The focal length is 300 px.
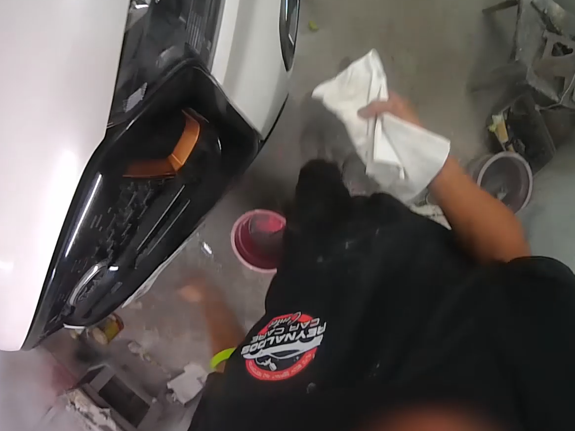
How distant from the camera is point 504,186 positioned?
3.376ft

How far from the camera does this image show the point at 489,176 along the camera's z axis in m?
1.05

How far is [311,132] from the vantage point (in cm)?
125.8

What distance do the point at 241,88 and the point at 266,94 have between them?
5.7 centimetres

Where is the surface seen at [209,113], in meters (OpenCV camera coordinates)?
(-0.134, -0.172, 0.484)

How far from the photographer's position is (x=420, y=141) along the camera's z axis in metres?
0.37

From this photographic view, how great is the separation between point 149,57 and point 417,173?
0.38 m

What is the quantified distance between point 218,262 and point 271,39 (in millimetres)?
1357

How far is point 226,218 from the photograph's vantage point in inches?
61.50

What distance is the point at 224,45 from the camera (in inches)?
15.72

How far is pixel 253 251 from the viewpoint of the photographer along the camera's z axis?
135.1 cm

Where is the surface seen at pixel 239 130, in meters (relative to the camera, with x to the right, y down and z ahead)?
(-0.092, -0.159, 0.552)

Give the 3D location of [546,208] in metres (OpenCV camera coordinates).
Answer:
(1.003, -0.003, 0.856)

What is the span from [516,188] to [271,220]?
43.50 inches

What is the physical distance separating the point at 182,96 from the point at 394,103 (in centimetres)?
30.0

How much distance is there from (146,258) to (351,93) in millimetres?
609

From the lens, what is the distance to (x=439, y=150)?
1.210 feet

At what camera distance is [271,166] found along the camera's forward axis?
138.7 cm
